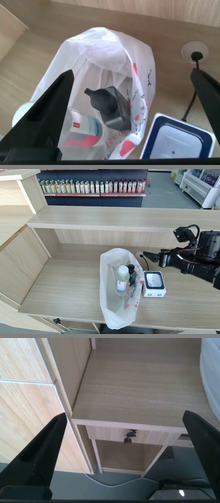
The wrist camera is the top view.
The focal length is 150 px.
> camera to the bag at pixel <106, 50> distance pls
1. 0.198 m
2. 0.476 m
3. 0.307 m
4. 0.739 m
3
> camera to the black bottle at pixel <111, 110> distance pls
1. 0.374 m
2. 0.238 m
2
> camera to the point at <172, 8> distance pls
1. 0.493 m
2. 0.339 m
2
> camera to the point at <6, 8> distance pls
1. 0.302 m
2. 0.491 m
2
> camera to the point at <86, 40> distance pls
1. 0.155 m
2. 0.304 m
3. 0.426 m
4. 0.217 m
2
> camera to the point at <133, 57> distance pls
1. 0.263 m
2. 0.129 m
1
